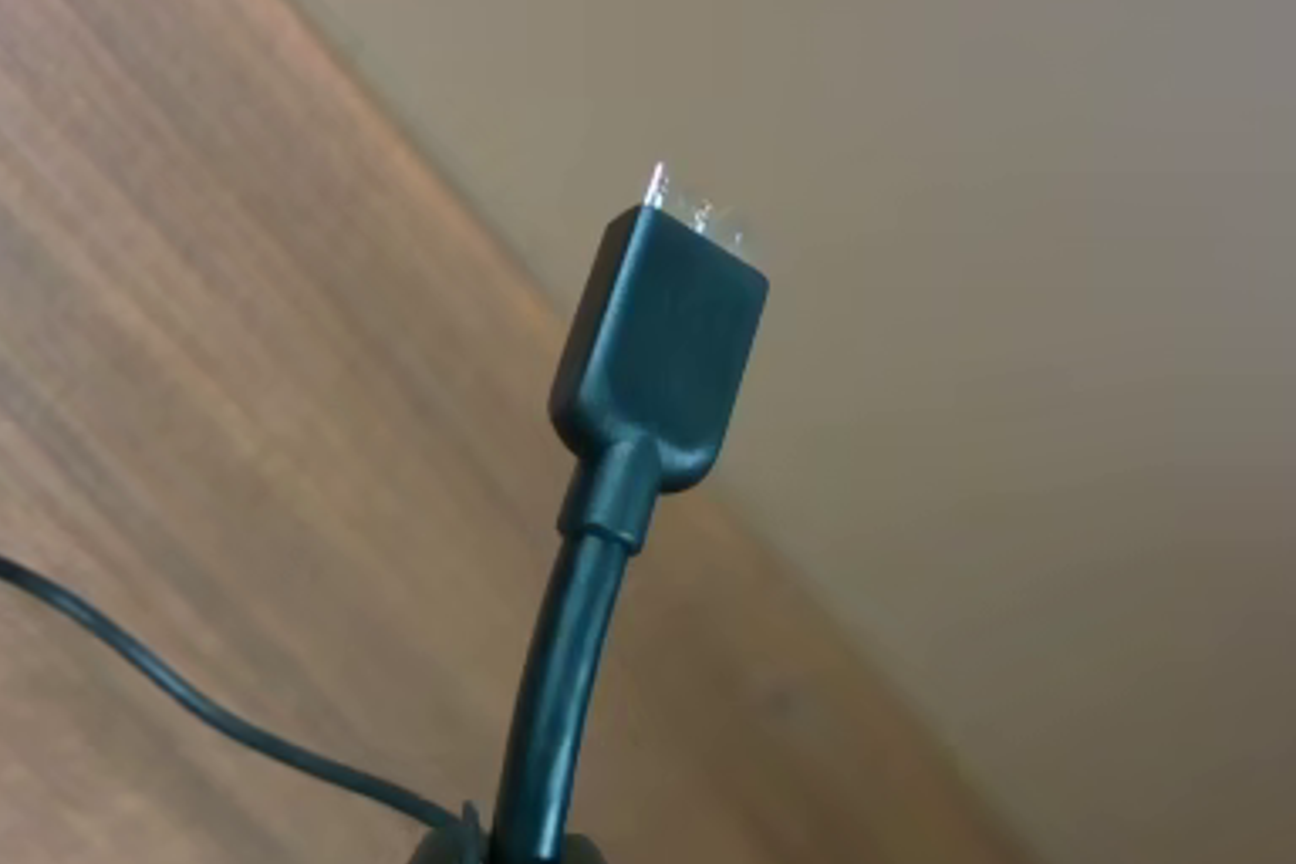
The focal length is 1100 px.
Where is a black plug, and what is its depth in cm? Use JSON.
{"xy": [666, 322], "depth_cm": 9.9}
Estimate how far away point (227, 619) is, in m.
0.358
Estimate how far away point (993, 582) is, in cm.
50.2
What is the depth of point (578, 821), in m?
0.417
